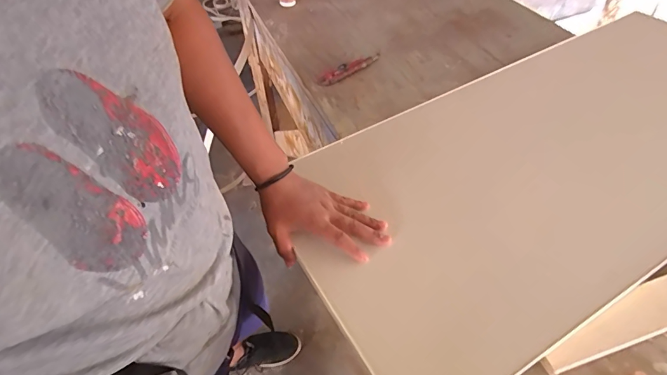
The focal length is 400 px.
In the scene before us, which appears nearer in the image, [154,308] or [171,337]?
[154,308]

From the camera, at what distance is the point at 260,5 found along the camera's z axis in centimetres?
110.0

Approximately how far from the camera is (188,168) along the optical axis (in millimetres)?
312

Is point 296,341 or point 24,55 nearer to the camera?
point 24,55

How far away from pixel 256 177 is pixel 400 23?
2.211 feet

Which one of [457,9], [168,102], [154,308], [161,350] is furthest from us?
[457,9]

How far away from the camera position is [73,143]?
0.222m

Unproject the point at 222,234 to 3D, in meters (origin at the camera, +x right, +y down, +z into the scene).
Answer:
(-0.111, 0.048, 0.401)

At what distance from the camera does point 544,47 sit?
832mm

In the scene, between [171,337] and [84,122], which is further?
[171,337]

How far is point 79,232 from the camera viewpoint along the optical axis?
241 mm

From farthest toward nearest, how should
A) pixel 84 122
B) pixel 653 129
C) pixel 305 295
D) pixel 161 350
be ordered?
1. pixel 305 295
2. pixel 653 129
3. pixel 161 350
4. pixel 84 122

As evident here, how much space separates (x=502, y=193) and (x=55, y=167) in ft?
2.546

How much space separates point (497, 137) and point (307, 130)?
0.410 meters

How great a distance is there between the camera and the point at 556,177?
0.790 meters

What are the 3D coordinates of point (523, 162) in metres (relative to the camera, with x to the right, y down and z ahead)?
(0.392, -0.052, 0.824)

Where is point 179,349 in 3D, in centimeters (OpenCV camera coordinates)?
(-14.8, 15.6, 38.4)

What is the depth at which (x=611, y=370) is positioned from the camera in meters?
0.422

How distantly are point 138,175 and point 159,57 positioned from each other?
82 millimetres

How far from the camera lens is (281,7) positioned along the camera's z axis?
1082 mm

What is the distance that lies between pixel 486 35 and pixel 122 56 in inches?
33.52

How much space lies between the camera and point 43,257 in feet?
0.713

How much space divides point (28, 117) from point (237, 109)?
27.7 cm
